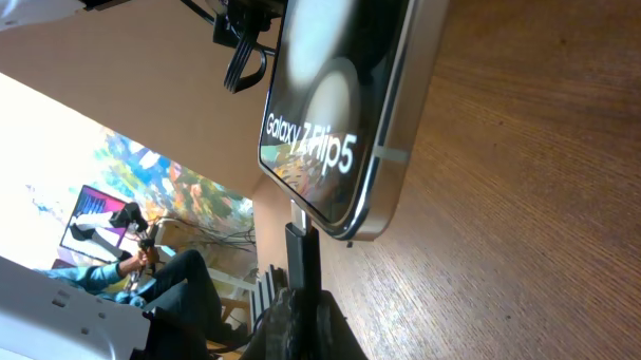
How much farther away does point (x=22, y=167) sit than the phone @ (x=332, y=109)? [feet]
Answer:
Approximately 5.7 ft
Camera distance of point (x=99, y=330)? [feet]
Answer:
Approximately 0.8 ft
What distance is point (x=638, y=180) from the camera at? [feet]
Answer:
Approximately 0.6 ft
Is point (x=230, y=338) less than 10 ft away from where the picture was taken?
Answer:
Yes
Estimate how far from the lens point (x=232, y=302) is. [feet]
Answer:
Approximately 6.1 ft
